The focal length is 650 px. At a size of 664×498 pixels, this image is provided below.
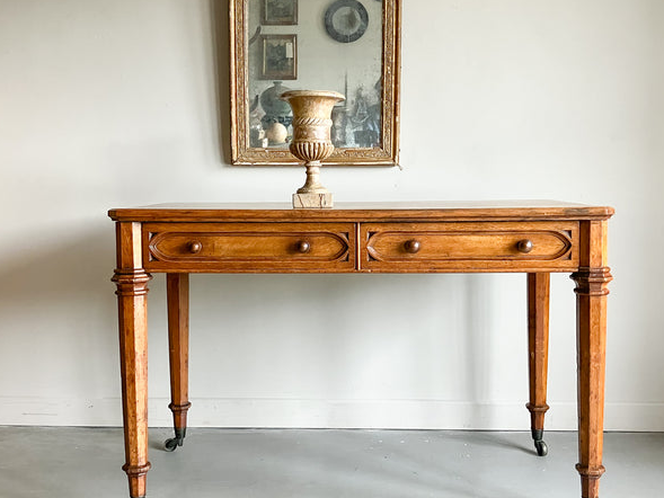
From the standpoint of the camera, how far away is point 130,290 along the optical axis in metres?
1.96

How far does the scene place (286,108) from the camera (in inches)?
108

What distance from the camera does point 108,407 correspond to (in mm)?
2879

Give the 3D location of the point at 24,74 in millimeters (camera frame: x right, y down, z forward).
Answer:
(-1334, -755, 2816)

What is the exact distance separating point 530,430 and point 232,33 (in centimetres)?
210

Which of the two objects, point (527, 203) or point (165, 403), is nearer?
point (527, 203)

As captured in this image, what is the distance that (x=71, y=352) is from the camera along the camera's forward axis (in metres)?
2.90

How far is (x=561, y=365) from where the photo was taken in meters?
2.81

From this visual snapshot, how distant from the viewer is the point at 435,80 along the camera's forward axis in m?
2.73

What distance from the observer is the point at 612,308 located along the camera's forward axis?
9.10 ft

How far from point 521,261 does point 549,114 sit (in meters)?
1.03

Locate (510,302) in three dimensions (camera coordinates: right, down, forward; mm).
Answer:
(767, 231, 2795)

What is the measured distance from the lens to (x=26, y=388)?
2.91m

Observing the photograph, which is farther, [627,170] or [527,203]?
[627,170]

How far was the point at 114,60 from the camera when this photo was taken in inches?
110

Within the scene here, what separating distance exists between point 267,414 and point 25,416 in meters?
1.08

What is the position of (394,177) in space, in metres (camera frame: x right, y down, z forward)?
(0.26, -0.30, 2.75)

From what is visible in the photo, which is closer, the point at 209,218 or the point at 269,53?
the point at 209,218

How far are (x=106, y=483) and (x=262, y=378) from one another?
0.79 m

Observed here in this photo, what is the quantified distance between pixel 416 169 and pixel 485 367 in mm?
909

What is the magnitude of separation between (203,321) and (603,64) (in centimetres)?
202
